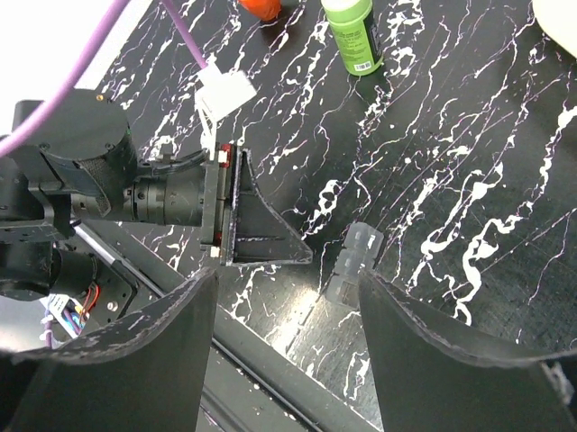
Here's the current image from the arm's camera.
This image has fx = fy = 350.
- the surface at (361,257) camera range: 374mm
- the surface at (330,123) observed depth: 445mm
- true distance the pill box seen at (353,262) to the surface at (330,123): 182mm
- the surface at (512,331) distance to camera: 311mm
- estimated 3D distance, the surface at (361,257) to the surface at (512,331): 150mm
